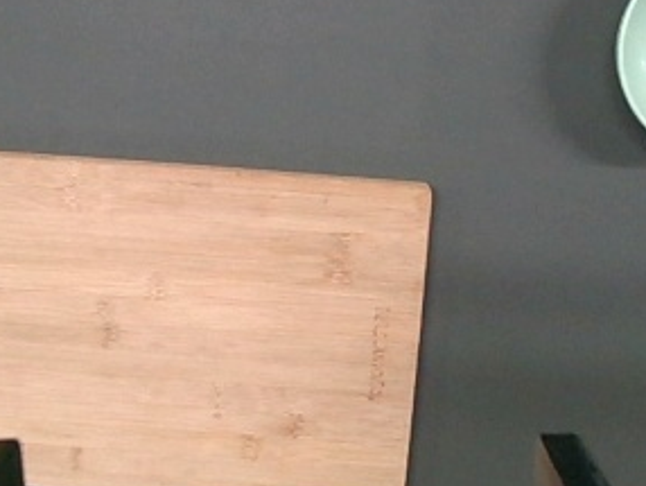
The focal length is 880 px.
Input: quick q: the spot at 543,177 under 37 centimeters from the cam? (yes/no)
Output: No.
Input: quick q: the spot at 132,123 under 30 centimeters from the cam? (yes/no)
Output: No.
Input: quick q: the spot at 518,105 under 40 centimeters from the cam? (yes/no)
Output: No.
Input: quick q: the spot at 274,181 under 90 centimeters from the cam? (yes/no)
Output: Yes.
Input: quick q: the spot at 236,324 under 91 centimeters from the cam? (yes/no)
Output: Yes.
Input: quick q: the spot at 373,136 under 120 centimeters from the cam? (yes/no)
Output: Yes.
